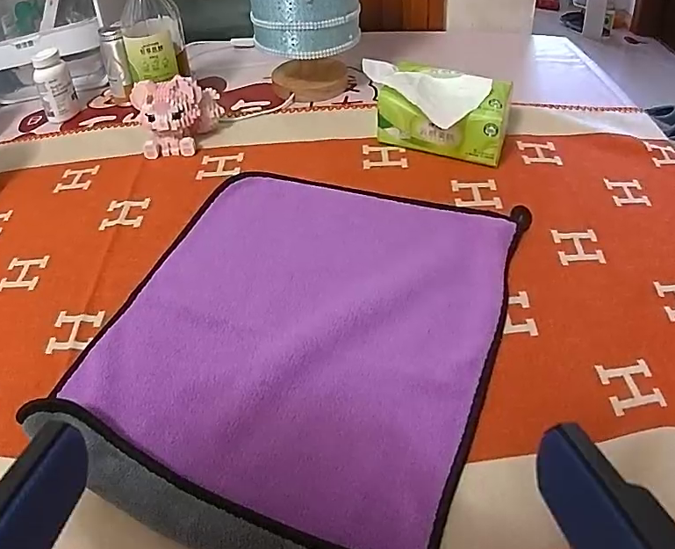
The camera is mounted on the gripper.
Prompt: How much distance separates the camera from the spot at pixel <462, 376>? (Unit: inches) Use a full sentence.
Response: Looking through the camera, the spot at pixel <462, 376> is about 14.5 in away.

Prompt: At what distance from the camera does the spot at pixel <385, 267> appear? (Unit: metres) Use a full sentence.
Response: The spot at pixel <385, 267> appears at a camera distance of 0.441 m.

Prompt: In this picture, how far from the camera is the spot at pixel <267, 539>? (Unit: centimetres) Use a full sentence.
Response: Relative to the camera, the spot at pixel <267, 539> sits at a depth of 27.3 cm.

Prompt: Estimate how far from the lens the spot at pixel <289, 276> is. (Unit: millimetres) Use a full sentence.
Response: The camera is separated from the spot at pixel <289, 276> by 438 mm.

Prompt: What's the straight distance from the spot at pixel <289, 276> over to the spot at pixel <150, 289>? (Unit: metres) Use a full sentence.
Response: Taking depth into account, the spot at pixel <289, 276> and the spot at pixel <150, 289> are 0.119 m apart.

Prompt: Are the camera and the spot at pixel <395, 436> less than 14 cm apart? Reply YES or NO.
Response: NO

